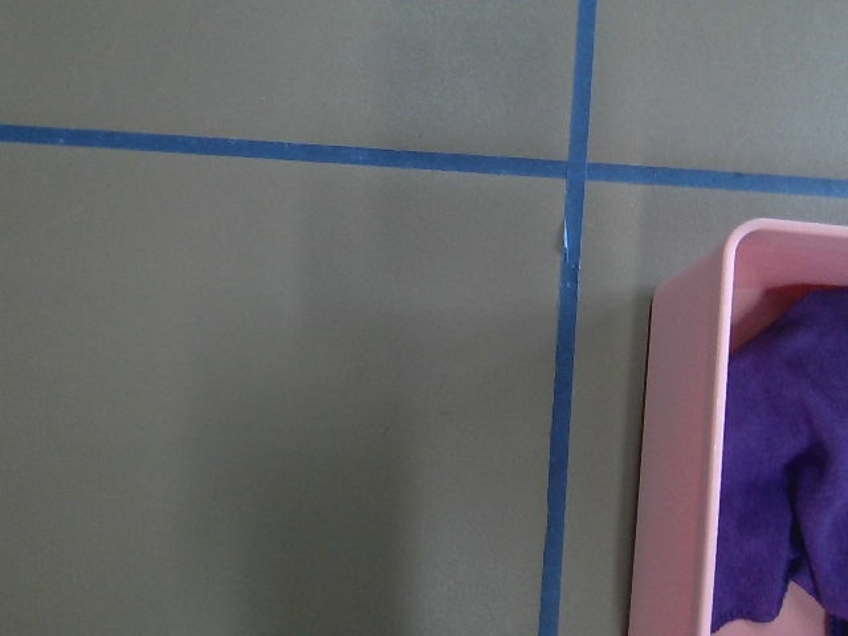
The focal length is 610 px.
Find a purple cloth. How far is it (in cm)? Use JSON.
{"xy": [785, 469], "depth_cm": 32.0}
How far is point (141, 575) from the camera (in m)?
0.328
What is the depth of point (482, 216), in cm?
33.8
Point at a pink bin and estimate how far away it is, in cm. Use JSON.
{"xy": [710, 308], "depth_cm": 24.5}
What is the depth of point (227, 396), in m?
0.335
